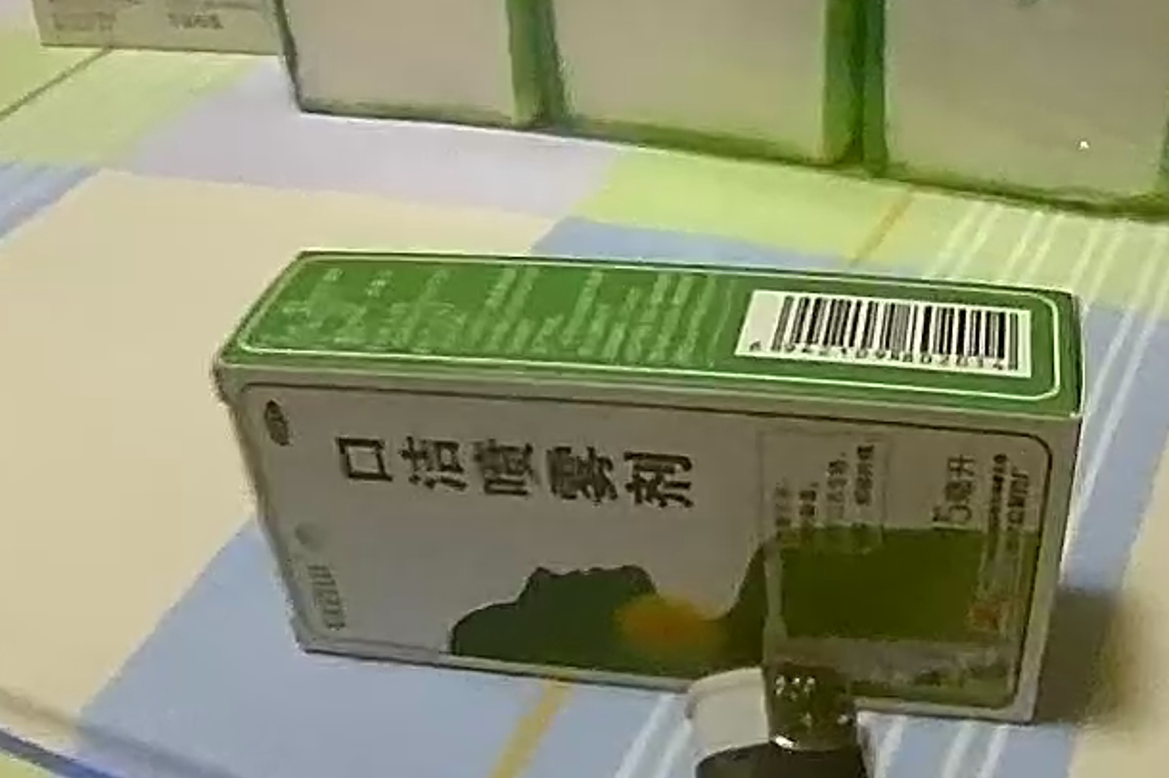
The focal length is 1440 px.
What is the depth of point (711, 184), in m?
0.34
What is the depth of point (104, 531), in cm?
24.7
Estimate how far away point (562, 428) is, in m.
0.18
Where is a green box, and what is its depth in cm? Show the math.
Position in the image: (654, 474)
Endpoints: (236, 430), (1068, 508)
Size in pixels = √((1068 - 236)² + (508 - 430)²) = 836 px
Actual size ≈ 11.4 cm
Distance = focal length × actual size / size in pixels = 1440 × 11.4 / 836 = 19.6 cm
